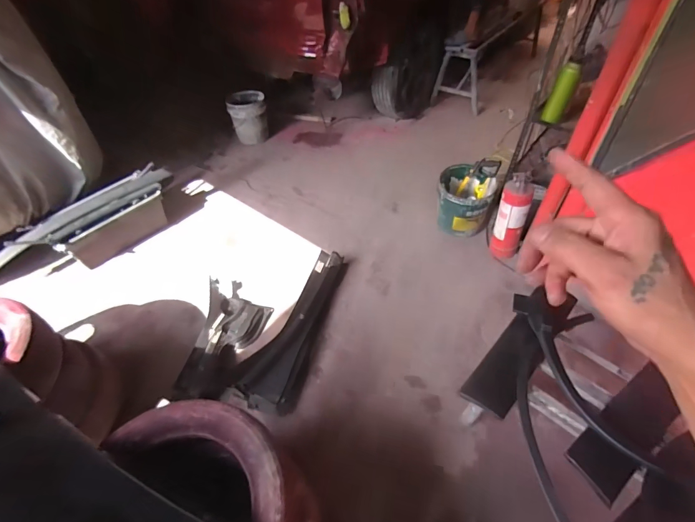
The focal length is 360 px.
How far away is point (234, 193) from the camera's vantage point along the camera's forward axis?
2.34m

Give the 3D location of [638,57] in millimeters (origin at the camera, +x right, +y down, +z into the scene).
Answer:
(917, -642, 1140)

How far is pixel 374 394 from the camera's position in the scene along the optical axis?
150.8 cm

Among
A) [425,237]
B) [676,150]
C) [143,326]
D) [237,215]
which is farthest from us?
[425,237]

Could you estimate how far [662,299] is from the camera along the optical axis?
0.756ft

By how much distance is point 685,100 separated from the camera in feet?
4.04

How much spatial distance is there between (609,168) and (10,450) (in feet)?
6.09

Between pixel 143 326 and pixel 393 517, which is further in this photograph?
pixel 143 326

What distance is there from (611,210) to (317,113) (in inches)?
101.81

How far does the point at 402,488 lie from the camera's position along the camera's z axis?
4.319 ft

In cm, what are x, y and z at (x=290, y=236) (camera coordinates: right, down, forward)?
(-31.9, -13.4, 201.9)

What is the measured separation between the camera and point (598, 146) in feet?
4.22

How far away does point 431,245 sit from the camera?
2211mm

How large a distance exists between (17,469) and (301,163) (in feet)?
7.32

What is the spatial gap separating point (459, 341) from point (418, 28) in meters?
2.09

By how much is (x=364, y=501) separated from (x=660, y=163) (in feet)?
5.07

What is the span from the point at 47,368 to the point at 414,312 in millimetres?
1410

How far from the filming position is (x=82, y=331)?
1.65 m

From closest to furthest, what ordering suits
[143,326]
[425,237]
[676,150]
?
[676,150], [143,326], [425,237]

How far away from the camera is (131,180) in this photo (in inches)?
80.76

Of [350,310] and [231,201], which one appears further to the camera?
[231,201]

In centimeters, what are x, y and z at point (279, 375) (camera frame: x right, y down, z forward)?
(-27.6, 46.7, 147.7)

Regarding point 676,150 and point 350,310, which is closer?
point 676,150
